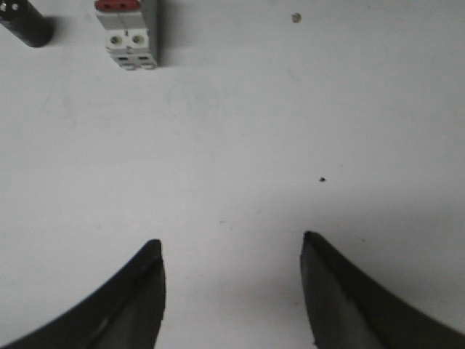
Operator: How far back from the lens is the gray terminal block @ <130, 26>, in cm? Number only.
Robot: 29.2
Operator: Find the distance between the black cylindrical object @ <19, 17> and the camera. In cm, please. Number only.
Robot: 29.8
